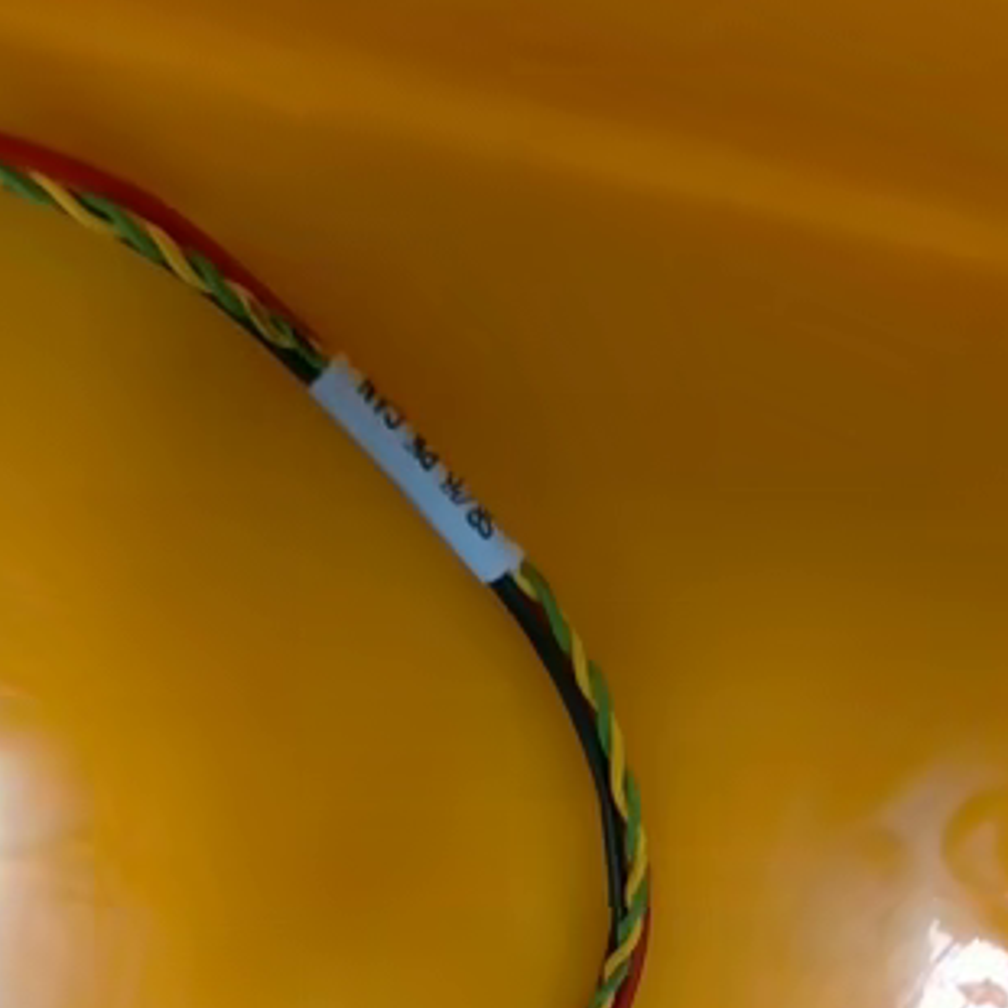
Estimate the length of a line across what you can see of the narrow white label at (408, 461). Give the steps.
Physical span ≈ 2.3 cm
Endpoints: (327, 372), (509, 571)
Span in pixels = √((509 - 327)² + (571 - 372)²) = 270 px
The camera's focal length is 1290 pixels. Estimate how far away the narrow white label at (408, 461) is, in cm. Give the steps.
Distance = focal length × physical span / span in pixels = 1290 × 2.3 / 270 = 11.0 cm
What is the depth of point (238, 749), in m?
0.123
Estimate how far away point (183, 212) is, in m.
0.107
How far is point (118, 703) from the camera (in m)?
0.121
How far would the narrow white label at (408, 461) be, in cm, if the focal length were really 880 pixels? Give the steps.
Distance = focal length × physical span / span in pixels = 880 × 2.3 / 270 = 7.5 cm
